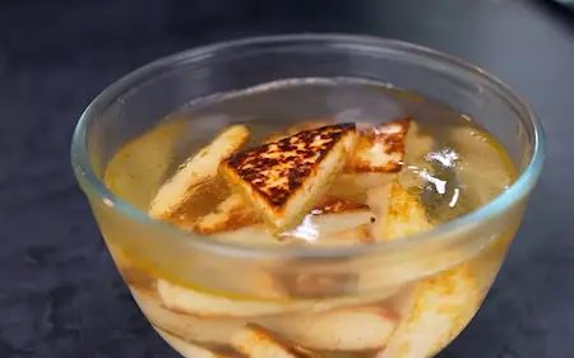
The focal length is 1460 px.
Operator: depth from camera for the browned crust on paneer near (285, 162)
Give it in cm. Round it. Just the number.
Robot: 53
